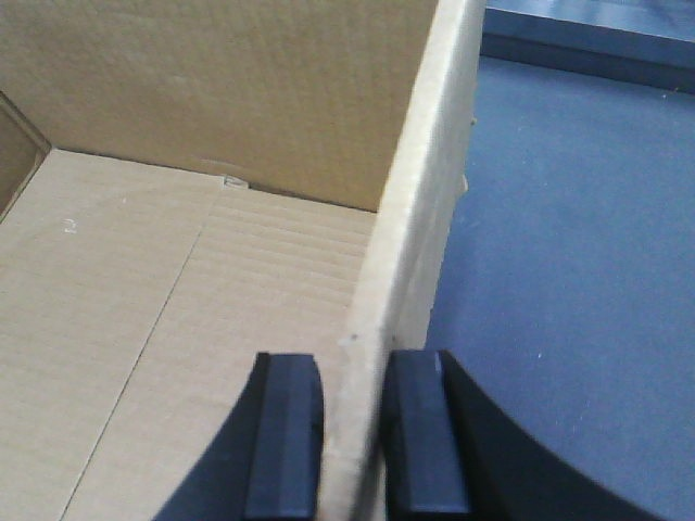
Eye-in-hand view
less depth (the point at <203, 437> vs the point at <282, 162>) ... The point at <203, 437>.
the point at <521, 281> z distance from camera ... 56 centimeters.
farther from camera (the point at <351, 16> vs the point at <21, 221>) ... The point at <21, 221>.
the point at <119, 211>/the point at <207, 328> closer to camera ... The point at <207, 328>.
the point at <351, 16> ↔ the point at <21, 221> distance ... 27 centimeters.
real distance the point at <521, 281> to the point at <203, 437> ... 39 centimeters.
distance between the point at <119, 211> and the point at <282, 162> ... 12 centimeters.
